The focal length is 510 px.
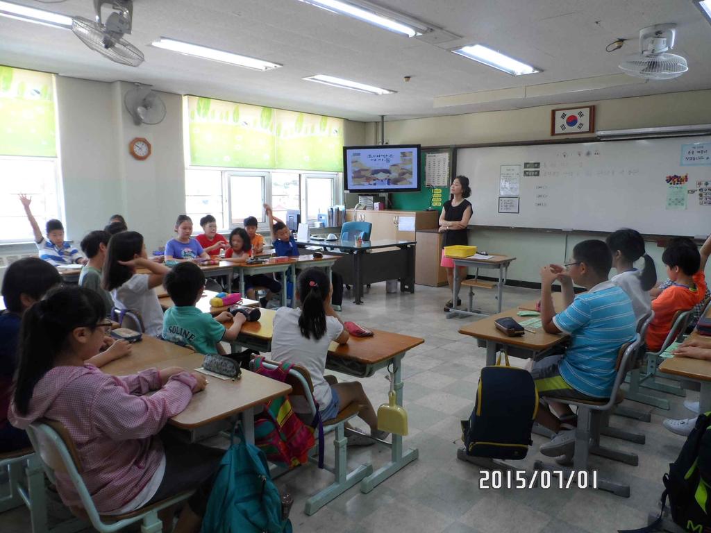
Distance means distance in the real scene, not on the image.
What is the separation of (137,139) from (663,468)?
6.06 m

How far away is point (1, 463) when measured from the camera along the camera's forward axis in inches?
73.0

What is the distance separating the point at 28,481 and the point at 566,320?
2.35 m

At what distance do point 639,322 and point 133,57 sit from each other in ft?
11.5

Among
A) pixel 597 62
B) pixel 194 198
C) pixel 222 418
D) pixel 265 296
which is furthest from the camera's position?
pixel 194 198

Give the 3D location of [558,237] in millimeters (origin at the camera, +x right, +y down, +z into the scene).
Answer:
(2914, -423, 7344)

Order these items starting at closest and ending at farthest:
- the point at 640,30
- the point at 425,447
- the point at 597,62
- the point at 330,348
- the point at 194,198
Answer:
the point at 330,348 < the point at 425,447 < the point at 640,30 < the point at 597,62 < the point at 194,198

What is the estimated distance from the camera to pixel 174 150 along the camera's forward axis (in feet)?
21.7

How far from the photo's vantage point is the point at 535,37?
4203 millimetres

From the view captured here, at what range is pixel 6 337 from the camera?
1857 mm

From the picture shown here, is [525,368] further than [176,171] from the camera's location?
No

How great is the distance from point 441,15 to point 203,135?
13.7 feet

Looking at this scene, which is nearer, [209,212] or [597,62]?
[597,62]

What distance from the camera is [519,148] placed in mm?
7469

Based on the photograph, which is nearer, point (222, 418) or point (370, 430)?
point (222, 418)

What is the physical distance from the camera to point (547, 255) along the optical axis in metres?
7.48

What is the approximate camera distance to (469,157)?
8.01 m

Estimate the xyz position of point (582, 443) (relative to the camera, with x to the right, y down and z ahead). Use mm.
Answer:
(1103, 860, 2490)

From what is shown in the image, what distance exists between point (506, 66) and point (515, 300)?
2977 millimetres

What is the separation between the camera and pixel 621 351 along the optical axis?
7.78 ft

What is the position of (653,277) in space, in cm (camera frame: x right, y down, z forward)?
(194, 7, 333)

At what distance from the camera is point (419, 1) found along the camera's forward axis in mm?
3420

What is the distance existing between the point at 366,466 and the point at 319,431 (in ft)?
1.76
